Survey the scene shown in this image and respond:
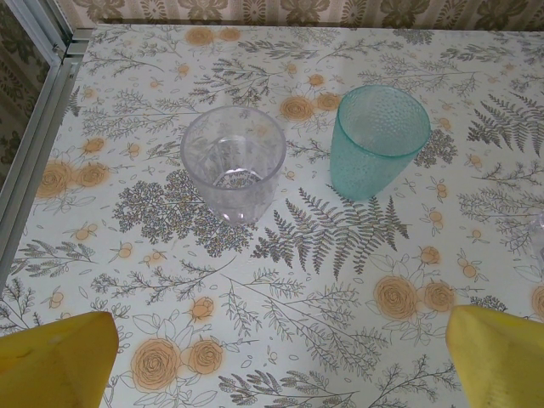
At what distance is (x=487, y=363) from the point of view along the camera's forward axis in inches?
3.05

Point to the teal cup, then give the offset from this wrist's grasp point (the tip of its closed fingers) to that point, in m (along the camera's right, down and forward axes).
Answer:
[374,140], offset (0.099, -0.099, 0.242)

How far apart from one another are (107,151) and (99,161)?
15mm

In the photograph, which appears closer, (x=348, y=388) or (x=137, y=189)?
(x=348, y=388)

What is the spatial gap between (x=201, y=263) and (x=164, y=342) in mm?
73

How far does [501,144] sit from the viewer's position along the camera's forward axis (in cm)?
38.7

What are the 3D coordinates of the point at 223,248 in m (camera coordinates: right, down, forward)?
(-0.049, 0.042, 0.318)

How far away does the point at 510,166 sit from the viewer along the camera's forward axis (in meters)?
0.374

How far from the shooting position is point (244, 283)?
0.998ft

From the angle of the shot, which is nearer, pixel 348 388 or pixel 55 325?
pixel 55 325

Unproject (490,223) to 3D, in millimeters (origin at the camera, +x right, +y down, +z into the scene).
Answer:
(224, 19, 340)

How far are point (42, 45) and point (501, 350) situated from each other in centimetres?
59.5

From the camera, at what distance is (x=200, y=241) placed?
321 millimetres

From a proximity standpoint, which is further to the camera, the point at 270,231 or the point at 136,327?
the point at 270,231

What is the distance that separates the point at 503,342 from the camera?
0.072 metres

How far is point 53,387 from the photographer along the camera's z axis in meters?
0.071

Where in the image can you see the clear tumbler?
[231,162]

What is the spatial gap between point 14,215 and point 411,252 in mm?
405

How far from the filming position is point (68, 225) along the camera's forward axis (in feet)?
1.062
